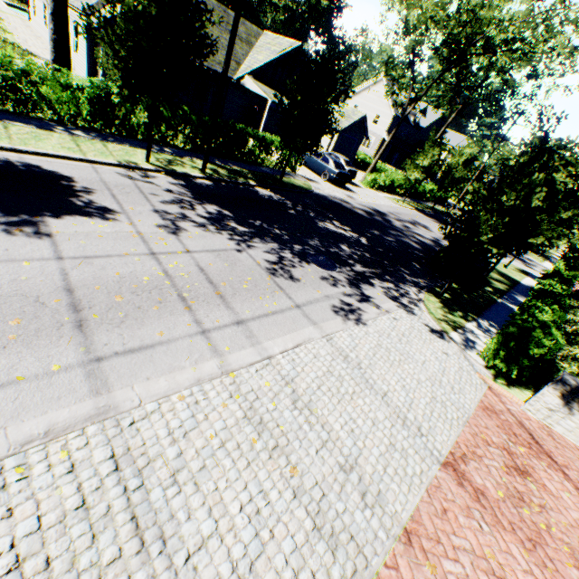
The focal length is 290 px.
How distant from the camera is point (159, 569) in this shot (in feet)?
9.45

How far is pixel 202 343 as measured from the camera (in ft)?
17.6

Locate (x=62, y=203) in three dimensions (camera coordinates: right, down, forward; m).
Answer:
(-5.64, -2.15, 7.21)

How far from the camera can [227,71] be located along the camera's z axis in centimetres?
1082

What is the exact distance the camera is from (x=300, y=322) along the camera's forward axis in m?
7.02

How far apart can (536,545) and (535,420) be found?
12.1ft

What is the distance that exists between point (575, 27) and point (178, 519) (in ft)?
96.9

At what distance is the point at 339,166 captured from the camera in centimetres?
2188

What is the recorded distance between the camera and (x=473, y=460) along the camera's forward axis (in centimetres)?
557

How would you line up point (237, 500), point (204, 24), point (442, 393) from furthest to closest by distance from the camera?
point (204, 24) > point (442, 393) > point (237, 500)

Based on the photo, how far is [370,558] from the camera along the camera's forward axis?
12.1ft

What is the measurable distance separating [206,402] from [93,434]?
145 cm

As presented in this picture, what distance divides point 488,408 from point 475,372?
1.36 m

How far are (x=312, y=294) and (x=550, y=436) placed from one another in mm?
6602

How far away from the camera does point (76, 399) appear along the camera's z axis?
383 cm

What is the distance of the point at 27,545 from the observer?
269 cm

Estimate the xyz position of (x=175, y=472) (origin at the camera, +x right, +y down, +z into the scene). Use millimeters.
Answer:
(-1418, 2270, 3588)

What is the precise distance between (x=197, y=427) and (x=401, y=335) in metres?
6.19

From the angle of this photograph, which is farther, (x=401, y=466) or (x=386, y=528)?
(x=401, y=466)

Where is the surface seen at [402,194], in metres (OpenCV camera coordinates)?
(12.63, -10.70, 32.47)

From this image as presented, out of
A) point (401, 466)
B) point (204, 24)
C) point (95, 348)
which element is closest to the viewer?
point (95, 348)

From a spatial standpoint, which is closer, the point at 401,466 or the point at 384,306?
the point at 401,466

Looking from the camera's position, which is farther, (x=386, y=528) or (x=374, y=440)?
(x=374, y=440)
